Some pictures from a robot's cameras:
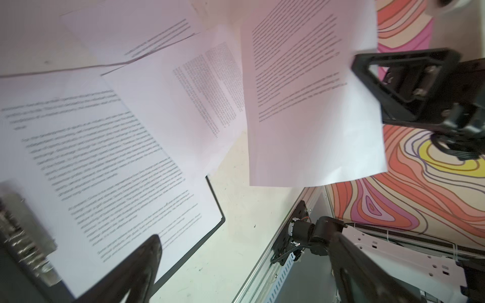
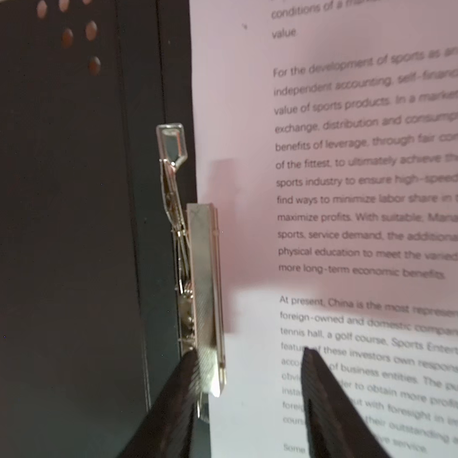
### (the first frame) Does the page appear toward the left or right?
Left.

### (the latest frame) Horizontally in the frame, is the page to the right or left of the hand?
Right.

